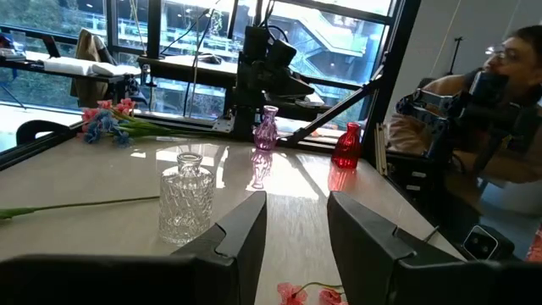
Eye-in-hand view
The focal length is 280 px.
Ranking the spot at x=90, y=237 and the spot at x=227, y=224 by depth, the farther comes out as the spot at x=90, y=237.
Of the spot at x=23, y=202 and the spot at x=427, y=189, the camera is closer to the spot at x=23, y=202.
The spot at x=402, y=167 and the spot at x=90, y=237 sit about 0.804 metres from each other.
